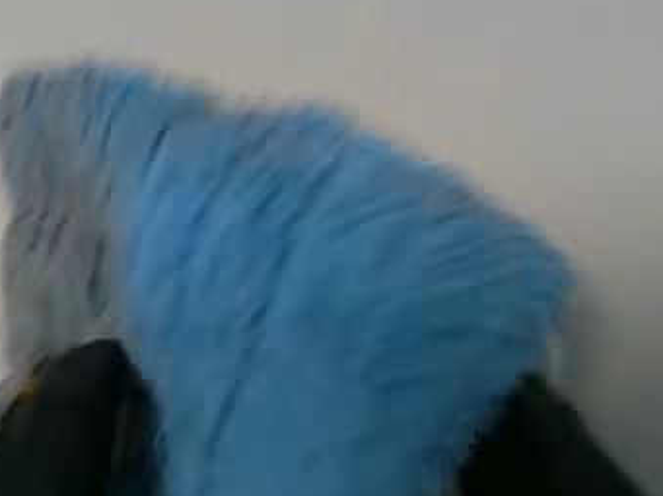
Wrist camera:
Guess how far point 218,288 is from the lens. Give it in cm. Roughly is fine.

Depth: 10 centimetres.

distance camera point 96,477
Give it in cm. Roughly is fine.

About 9 centimetres from the camera.

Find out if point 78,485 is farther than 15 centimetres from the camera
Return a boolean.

false

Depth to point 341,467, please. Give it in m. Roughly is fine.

Point 341,467 sits about 0.09 metres away.

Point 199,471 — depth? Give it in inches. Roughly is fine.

I'd estimate 4 inches.

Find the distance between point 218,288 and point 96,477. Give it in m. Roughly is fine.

Somewhere around 0.03 metres.

